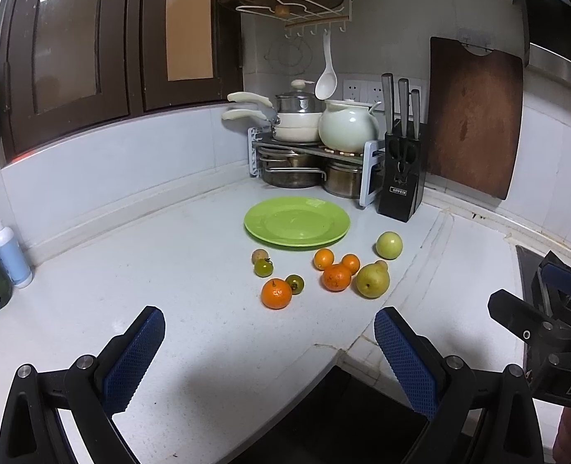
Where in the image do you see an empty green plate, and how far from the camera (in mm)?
(296, 222), 547 mm

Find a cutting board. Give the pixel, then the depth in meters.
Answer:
[473,117], 0.465 meters

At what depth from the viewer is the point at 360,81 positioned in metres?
0.660

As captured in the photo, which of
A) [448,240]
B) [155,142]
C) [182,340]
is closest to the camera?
[182,340]

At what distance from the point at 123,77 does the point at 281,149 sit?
0.495 metres

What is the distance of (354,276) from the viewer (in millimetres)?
396

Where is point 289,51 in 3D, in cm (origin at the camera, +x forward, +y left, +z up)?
(66.8, -2.3, 58.0)

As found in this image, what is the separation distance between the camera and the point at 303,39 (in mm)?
630

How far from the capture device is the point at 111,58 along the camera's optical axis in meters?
0.423

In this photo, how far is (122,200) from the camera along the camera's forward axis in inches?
21.43

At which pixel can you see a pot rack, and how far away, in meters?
(342,155), 0.590 meters

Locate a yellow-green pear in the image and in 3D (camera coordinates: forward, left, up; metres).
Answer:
(373, 279), at (0.333, -0.122, -0.065)

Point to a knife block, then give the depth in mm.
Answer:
(402, 185), 541 mm

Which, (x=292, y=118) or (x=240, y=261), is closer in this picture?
(x=240, y=261)

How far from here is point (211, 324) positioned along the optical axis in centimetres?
30.7

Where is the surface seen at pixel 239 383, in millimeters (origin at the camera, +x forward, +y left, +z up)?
(236, 48, -163)

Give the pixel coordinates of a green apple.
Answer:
[388, 245]

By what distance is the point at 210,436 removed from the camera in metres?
0.177

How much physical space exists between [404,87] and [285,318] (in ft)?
1.528

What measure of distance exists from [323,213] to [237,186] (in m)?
0.310

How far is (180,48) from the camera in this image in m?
0.562

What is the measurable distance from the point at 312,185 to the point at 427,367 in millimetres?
716

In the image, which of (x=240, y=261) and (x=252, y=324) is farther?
(x=240, y=261)
